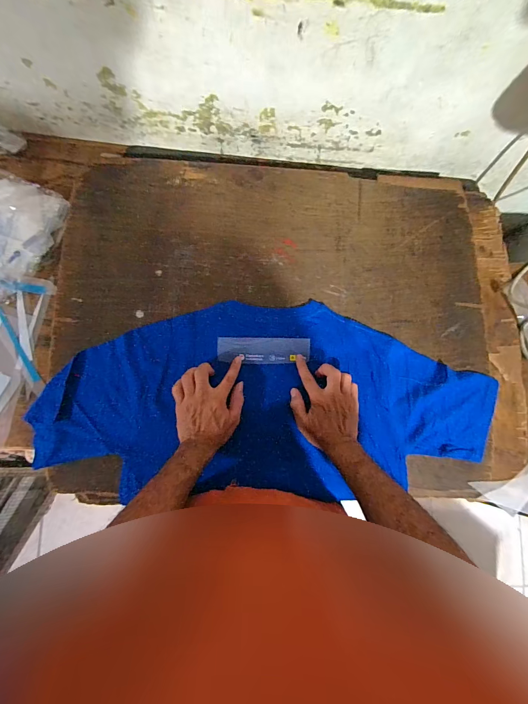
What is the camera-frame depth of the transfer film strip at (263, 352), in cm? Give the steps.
Edge pixels: (217, 350), (310, 351)
Real span across the line of sight ≈ 16.9 cm
Apparent span = √((310 − 217)² + (351 − 350)²) = 93 px
Focal length ≈ 310 px
Depth = focal length × real span / apparent span = 310 × 16.9 / 93 = 56.3 cm
